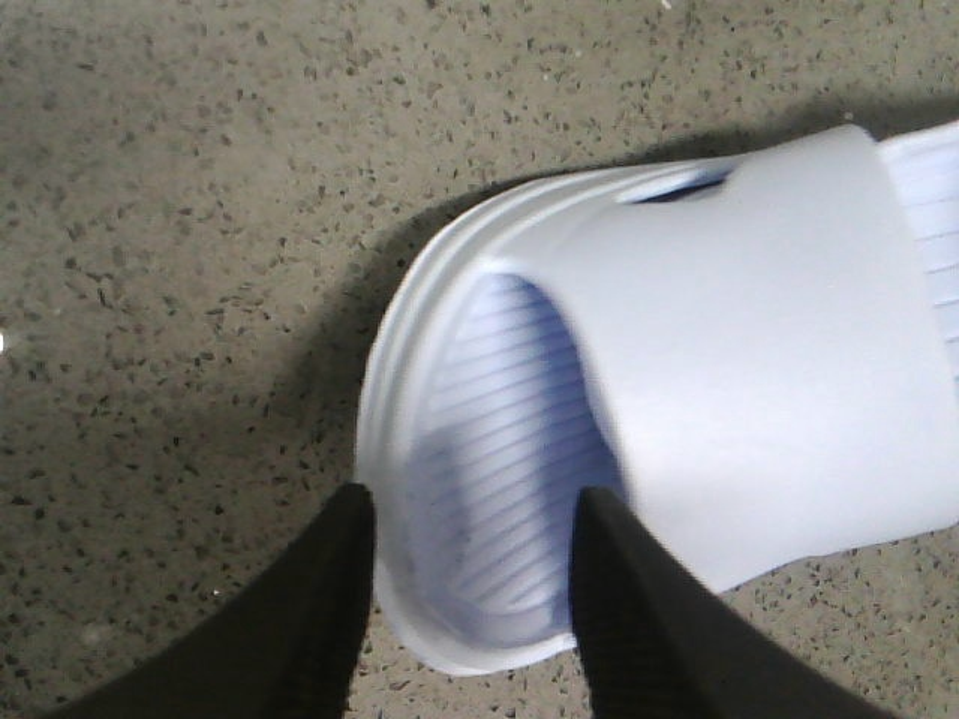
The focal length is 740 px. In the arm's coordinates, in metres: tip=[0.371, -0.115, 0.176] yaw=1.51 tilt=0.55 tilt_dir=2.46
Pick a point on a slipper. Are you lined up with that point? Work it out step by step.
Slipper: pixel (714, 340)
Spot straight below the gripper: (435, 516)
Gap right in the picture ≈ 0.050 m
Gap up in the picture ≈ 0.034 m
Picture right, in the arm's axes = (cos(yaw), sin(yaw)) = (cos(1.51), sin(1.51)) = (0.061, 0.998)
Picture up, in the arm's axes = (-sin(yaw), cos(yaw)) = (-0.998, 0.061)
Move = gap right × picture right + gap up × picture up = 0.050 × (0.061, 0.998) + 0.034 × (-0.998, 0.061) = (-0.031, 0.052) m
Goal = tip + move = (0.371, -0.115) + (-0.031, 0.052) = (0.340, -0.063) m
Distance to move = √((-0.031)² + 0.052²) = 0.061 m
Lined up (within 0.02 m)? 0.061 ≥ 0.02, so no
